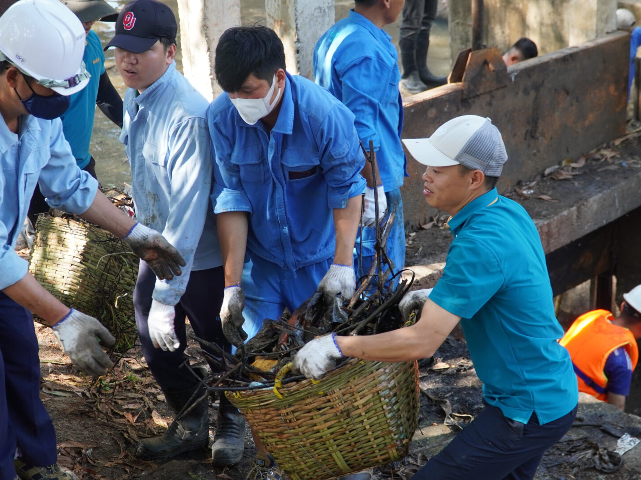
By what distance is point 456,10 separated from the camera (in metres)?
10.8

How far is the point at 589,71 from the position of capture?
7.71 meters

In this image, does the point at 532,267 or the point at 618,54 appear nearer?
the point at 532,267

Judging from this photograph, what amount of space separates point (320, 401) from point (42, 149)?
1.49 metres

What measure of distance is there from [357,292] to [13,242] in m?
1.43

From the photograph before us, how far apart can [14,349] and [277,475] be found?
4.22 feet

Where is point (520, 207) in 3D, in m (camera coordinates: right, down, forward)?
(0.76, -0.12, 2.89)

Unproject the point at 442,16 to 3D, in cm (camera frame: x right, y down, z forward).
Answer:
(276, -506, 1710)

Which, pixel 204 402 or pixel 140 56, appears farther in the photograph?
pixel 204 402

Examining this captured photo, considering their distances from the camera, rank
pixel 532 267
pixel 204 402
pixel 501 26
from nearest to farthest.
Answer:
pixel 532 267 → pixel 204 402 → pixel 501 26

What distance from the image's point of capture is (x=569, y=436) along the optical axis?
430 cm

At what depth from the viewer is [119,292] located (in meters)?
4.29

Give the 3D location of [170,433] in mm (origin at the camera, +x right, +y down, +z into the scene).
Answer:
(-781, 1009, 3923)

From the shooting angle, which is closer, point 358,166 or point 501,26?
point 358,166

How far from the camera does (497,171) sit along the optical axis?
9.19 feet

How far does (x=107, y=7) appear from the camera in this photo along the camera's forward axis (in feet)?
15.9

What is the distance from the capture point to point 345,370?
264cm

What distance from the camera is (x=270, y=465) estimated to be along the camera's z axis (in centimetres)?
358

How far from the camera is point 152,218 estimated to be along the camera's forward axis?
12.0 feet

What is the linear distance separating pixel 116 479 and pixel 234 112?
188cm

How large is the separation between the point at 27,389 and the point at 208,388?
95 cm

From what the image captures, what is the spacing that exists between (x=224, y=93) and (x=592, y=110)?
5691 mm

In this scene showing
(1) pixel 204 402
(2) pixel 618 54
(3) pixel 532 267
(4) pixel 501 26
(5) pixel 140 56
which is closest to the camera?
(3) pixel 532 267
